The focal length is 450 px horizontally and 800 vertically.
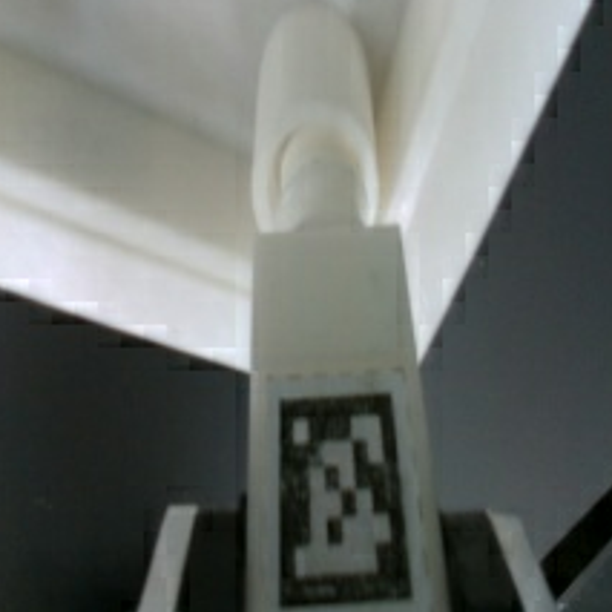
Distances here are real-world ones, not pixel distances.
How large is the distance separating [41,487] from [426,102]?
0.234 m

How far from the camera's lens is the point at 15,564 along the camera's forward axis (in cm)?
28.8

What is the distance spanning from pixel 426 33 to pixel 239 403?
0.438 ft

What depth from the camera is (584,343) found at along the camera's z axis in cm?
18.8

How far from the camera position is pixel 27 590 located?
30.4cm

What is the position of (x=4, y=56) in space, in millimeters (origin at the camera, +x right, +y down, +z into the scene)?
(-84, -39, 126)

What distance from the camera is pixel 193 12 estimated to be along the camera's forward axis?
0.402 ft

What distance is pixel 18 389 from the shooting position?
206 millimetres

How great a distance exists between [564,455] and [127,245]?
209mm

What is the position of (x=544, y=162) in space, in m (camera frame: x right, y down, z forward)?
(0.078, -0.026, 0.148)

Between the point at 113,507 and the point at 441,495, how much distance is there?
7.03 inches

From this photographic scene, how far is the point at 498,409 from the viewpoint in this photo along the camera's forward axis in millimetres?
209

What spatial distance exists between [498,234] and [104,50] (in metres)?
0.132

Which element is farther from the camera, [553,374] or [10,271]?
[553,374]

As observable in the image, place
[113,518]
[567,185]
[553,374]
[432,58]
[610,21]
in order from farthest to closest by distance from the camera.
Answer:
[113,518] > [553,374] > [567,185] > [610,21] > [432,58]

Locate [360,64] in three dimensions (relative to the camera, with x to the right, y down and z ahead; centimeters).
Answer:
(1.4, -3.6, 11.9)

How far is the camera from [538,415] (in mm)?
211

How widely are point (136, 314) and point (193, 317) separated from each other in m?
0.017

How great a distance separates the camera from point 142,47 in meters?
0.127

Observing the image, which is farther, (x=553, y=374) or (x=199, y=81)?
(x=553, y=374)

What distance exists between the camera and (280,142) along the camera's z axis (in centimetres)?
10.7

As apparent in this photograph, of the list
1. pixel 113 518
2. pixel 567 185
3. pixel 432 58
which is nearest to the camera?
pixel 432 58

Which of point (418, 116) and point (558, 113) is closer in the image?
point (418, 116)
